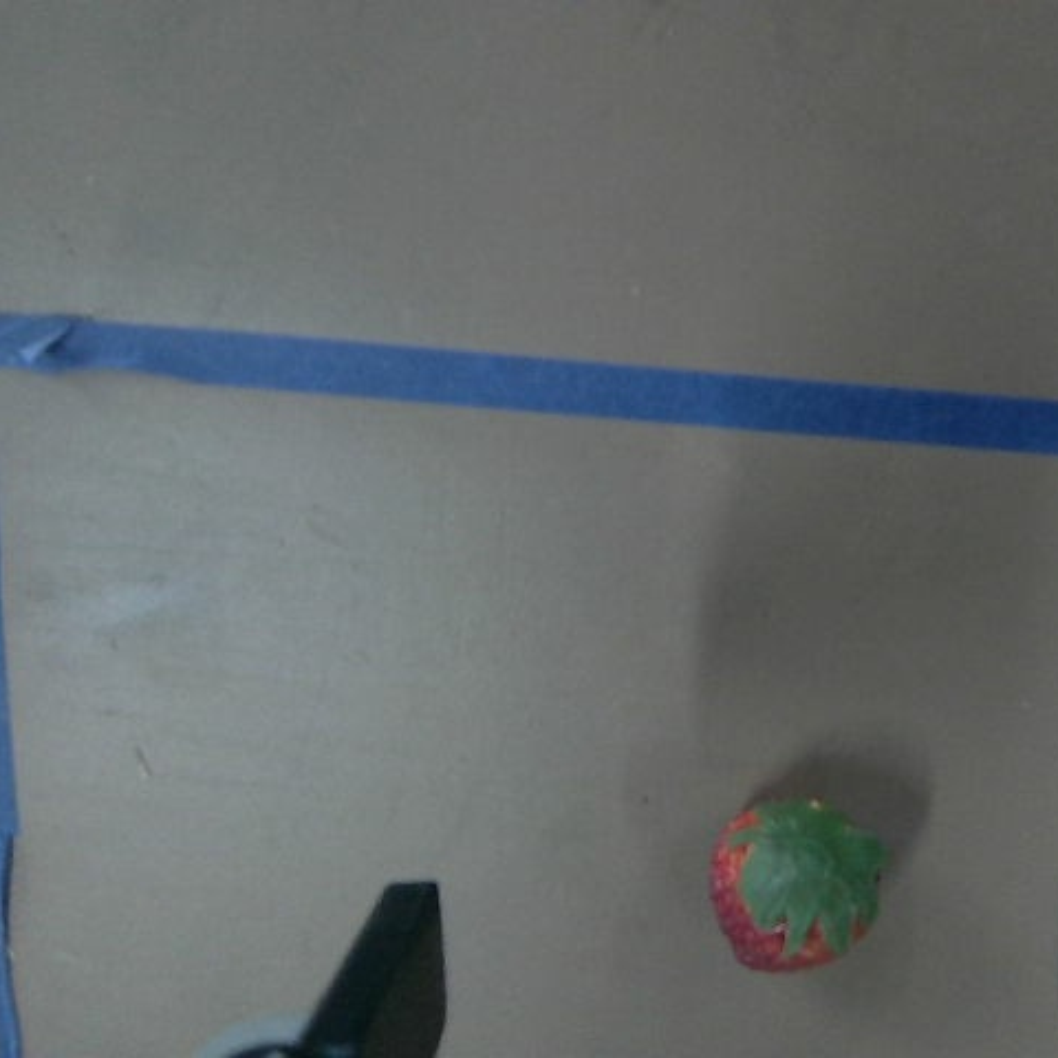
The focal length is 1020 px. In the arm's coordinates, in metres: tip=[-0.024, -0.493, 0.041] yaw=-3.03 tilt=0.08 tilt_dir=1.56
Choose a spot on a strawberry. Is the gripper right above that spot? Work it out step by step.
Strawberry: at (794, 871)
Spot straight below the gripper: (733, 775)
Error right in the image ≈ 0.010 m
Error up in the image ≈ -0.007 m
Image right, in the arm's axes = (cos(yaw), sin(yaw)) = (cos(-3.03), sin(-3.03)) = (-0.994, -0.111)
Image up, in the arm's axes = (-sin(yaw), cos(yaw)) = (0.111, -0.994)
Move = error right × image right + error up × image up = 0.010 × (-0.994, -0.111) + (-0.007) × (0.111, -0.994) = (-0.011, 0.006) m
Goal = tip + move = (-0.024, -0.493) + (-0.011, 0.006) = (-0.035, -0.487) m
Distance to move = √((-0.011)² + 0.006²) = 0.013 m
Lined up (within 0.02 m)? 0.013 < 0.02, so yes
